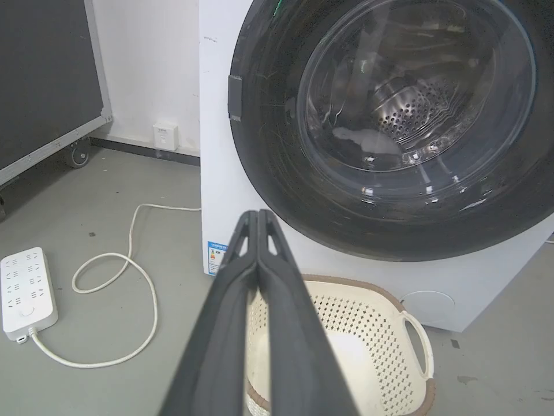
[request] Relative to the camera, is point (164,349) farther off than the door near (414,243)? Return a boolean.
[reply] True
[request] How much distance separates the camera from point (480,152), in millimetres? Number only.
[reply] 432
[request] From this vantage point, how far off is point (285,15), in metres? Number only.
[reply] 0.338
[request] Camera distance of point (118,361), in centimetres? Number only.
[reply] 52.9
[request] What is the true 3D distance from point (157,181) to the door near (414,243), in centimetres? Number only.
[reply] 90.8
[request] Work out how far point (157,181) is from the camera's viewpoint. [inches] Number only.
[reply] 41.4
